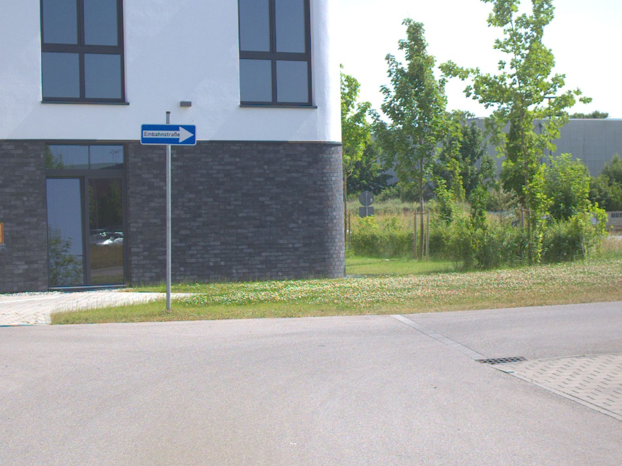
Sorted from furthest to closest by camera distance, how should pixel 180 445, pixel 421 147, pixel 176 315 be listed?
pixel 421 147 → pixel 176 315 → pixel 180 445

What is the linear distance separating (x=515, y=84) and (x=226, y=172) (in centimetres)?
779

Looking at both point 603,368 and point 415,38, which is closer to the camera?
point 603,368

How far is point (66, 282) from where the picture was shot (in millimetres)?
26493

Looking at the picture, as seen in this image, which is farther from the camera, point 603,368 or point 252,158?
point 252,158

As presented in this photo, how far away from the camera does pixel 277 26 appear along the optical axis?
2869 centimetres

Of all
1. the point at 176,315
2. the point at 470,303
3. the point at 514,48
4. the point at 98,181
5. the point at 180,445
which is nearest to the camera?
the point at 180,445

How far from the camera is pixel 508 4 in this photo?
31694 millimetres

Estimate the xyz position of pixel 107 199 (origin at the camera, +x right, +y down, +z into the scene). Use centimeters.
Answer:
(-402, -67, 2694)

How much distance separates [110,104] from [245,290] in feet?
15.9

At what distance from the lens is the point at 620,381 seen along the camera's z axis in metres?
12.6

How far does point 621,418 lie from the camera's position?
10448 millimetres

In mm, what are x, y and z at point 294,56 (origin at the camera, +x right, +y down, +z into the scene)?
(-348, -3640, 28377)

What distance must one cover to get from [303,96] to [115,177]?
4.61 meters

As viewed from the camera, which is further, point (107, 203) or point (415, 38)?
point (415, 38)

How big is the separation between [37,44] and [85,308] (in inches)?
273

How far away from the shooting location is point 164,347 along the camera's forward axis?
616 inches

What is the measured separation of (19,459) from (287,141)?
19.9 meters

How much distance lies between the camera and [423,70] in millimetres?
38335

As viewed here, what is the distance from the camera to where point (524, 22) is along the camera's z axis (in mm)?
31543

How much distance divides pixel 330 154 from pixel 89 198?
5.20m

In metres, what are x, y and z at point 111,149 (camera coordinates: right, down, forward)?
(-3.96, -1.64, 27.03)

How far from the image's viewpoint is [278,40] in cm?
2856
